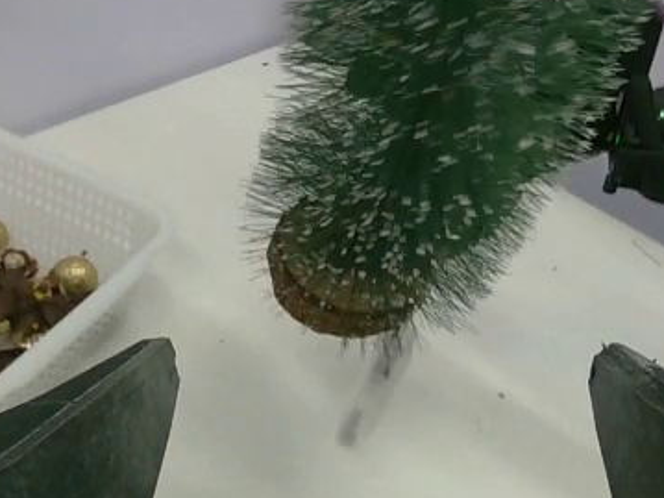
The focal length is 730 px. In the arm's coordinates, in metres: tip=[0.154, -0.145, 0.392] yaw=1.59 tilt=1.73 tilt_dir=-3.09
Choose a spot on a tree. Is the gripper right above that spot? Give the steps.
Tree: at (468, 8)
Spot straight below the gripper: below the picture
Offset right in the picture ≈ 0.019 m
Offset up in the picture ≈ 0.107 m
Picture right, in the arm's axes = (cos(yaw), sin(yaw)) = (cos(1.59), sin(1.59)) = (-0.019, 1.000)
Picture up, in the arm's axes = (-sin(yaw), cos(yaw)) = (-1.000, -0.019)
Move = offset right × picture right + offset up × picture up = 0.019 × (-0.019, 1.000) + 0.107 × (-1.000, -0.019) = (-0.107, 0.017) m
Goal = tip + move = (0.154, -0.145) + (-0.107, 0.017) = (0.047, -0.128) m
Length of the move = √((-0.107)² + 0.017²) = 0.108 m
Lined up (within 0.02 m)? 0.108 ≥ 0.02, so no
